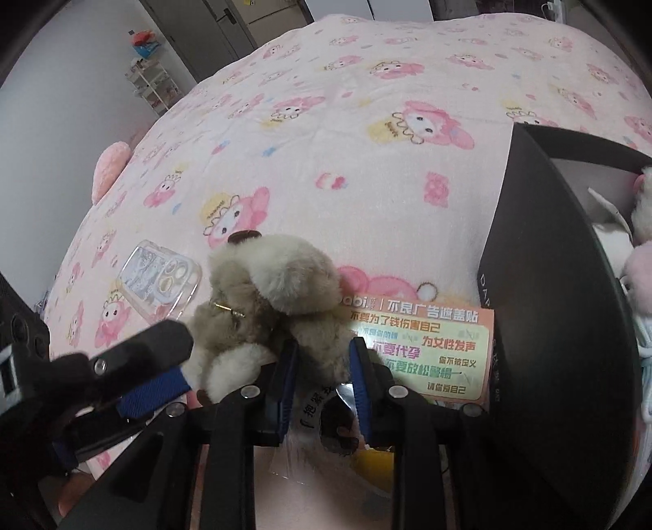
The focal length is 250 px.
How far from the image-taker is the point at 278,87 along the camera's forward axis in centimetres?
37.8

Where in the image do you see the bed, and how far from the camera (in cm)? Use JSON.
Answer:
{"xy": [366, 162], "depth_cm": 19.2}

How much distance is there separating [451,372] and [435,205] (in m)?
0.11

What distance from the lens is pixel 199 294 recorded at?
195mm

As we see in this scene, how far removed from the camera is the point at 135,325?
20.6cm

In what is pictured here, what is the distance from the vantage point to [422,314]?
13.1 cm

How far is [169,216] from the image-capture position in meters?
0.28

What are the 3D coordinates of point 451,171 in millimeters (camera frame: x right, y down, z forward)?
(102, -84, 167)

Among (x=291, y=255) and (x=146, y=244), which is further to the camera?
(x=146, y=244)

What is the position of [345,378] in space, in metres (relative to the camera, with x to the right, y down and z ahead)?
(0.011, 0.050, 0.118)

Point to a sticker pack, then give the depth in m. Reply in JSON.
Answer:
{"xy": [431, 354], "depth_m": 0.121}

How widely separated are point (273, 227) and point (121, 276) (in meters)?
0.24

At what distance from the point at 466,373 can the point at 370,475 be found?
0.07m

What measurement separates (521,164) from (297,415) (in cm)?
16.1

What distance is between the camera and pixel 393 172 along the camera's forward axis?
179mm

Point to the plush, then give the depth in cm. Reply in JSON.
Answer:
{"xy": [273, 285], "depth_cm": 10.9}

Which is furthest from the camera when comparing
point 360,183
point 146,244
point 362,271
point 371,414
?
point 146,244

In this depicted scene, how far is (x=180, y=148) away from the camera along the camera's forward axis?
405 mm

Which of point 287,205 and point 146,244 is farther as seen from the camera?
point 146,244

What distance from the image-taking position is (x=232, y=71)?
0.69 m
